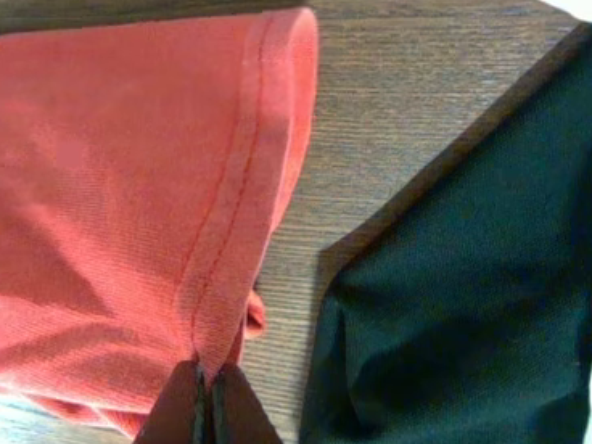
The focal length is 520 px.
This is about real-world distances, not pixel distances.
The distance of the spot at pixel (530, 110) from the spot at pixel (496, 201) is about 2.7 centimetres.
In this image, the depth of the spot at pixel (71, 148) is roughly 16.4 centimetres.
The spot at pixel (528, 12) sits 15.3 centimetres from the camera.
The spot at pixel (309, 198) appears at a camera distance of 17.6 centimetres.
Measured from the camera, the spot at pixel (124, 205) is 16.3 centimetres away.
The segment joining the spot at pixel (528, 12) and the spot at pixel (71, 148) has a length of 14.2 centimetres.
The vector from the spot at pixel (124, 205) to the spot at pixel (205, 105) has a length of 4.1 centimetres.
